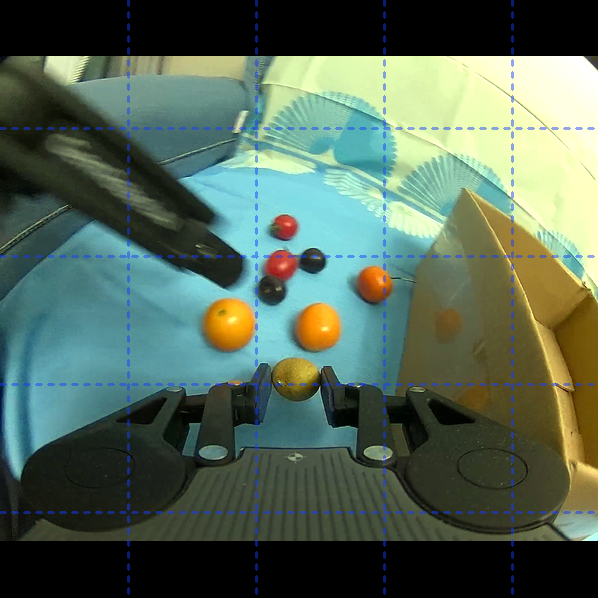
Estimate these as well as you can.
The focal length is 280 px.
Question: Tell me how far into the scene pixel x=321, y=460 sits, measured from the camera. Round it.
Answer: 5 cm.

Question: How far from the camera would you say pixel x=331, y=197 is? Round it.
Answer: 43 cm.

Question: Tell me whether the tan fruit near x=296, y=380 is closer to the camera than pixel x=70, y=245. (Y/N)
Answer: Y.

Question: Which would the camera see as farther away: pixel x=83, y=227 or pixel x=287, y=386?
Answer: Pixel x=83, y=227.

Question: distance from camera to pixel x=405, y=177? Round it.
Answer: 49 cm.

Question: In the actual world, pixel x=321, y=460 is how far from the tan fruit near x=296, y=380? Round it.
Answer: 8 cm.

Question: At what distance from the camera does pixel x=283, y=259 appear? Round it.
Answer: 26 cm.

